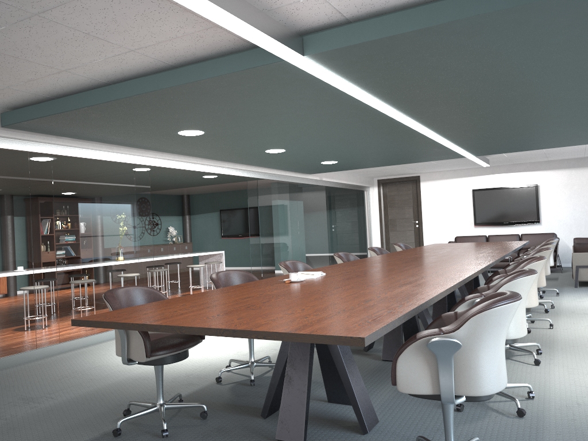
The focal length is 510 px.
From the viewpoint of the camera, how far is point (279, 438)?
2517mm

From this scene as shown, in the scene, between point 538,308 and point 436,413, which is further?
point 538,308

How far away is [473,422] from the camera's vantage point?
2.65 meters

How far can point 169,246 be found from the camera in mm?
13955

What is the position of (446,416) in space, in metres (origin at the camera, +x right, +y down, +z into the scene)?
(0.62, 0.80, 2.08)

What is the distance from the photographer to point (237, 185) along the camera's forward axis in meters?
12.8

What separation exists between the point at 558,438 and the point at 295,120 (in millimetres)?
3184

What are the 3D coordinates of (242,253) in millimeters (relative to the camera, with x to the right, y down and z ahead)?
(-1438, 924, 14250)

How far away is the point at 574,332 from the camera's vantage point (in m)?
4.56

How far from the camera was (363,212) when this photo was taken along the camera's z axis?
1190 centimetres

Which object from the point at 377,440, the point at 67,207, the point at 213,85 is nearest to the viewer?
the point at 377,440

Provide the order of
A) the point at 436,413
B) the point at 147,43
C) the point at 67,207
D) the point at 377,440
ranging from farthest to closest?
1. the point at 67,207
2. the point at 147,43
3. the point at 436,413
4. the point at 377,440

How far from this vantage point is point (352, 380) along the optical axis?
8.61 feet

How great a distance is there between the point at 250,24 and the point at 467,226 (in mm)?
9847

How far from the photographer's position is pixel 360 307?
216 centimetres

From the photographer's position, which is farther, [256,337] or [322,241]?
[322,241]

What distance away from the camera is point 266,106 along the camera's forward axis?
4.03 m

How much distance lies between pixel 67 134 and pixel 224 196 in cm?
985

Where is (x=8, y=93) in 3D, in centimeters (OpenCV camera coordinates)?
(-217, -96, 386)

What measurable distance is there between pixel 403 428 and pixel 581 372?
1557mm

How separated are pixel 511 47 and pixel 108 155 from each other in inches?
160

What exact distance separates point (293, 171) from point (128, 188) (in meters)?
3.56

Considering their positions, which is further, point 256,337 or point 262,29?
point 262,29
